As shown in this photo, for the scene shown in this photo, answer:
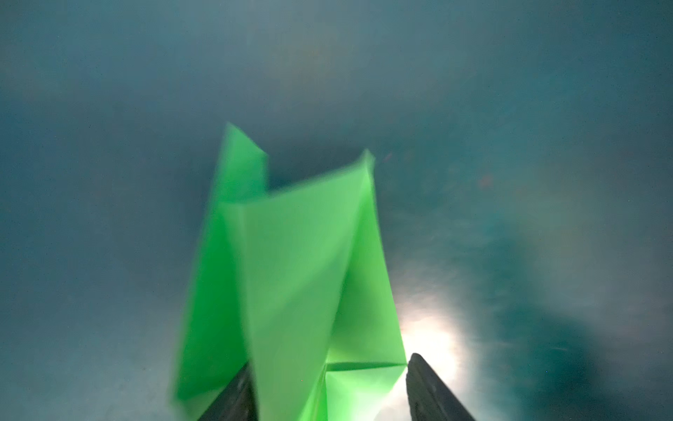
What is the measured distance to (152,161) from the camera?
132mm

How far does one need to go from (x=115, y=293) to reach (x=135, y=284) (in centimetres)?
1.3

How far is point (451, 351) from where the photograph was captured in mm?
129

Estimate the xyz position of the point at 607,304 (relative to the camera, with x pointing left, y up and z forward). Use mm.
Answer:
(-146, -42, 125)

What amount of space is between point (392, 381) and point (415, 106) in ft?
0.442

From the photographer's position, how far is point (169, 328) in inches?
5.28

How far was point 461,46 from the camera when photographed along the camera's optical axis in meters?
0.124

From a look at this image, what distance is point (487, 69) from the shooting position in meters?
0.124

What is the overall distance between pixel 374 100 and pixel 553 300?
0.454 feet

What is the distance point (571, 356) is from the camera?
0.415ft

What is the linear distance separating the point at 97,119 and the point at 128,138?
21mm

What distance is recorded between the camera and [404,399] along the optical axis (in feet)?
0.426

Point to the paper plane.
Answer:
(291, 262)

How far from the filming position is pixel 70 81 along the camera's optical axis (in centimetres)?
13.2

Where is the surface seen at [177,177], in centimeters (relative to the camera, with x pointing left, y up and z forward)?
(8.7, 2.2, 13.1)
